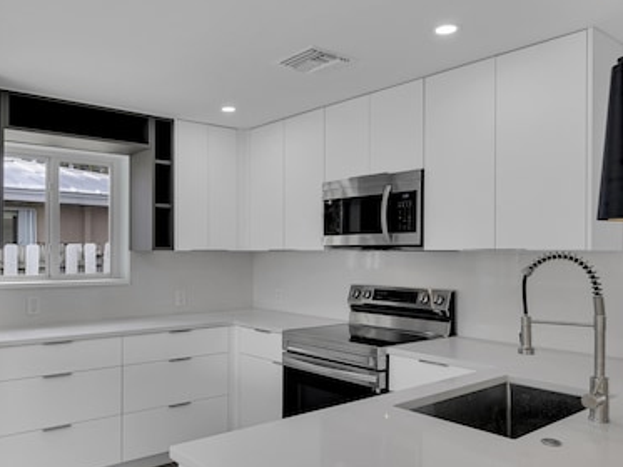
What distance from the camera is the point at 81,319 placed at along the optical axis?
11.8 feet

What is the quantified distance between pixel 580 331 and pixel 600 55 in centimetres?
123

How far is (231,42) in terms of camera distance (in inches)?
95.9

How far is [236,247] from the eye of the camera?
4.10 meters

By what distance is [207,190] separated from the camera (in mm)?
3969

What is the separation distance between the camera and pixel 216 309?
4391 mm

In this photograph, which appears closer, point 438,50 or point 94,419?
point 438,50

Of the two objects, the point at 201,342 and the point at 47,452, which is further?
the point at 201,342

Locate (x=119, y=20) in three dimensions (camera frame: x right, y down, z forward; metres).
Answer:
(-0.77, -0.85, 2.18)

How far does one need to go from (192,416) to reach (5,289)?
4.69 feet

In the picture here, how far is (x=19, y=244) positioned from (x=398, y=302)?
2467mm

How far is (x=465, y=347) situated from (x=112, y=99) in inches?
97.6

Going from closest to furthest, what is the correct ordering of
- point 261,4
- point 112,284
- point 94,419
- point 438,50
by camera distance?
point 261,4 → point 438,50 → point 94,419 → point 112,284

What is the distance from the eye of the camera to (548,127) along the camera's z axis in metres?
2.43

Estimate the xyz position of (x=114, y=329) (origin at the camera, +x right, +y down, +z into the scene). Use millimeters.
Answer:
(-1212, 590, 3287)

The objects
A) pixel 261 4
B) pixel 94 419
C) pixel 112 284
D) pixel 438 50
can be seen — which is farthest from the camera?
pixel 112 284

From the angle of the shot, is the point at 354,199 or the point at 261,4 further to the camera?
the point at 354,199

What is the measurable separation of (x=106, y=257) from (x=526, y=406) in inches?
117

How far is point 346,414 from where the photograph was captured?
1.56 m

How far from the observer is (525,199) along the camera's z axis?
251 cm

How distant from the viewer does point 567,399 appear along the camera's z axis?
196cm

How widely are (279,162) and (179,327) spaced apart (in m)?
1.31

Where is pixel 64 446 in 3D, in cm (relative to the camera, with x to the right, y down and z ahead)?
(-140, 121, 299)
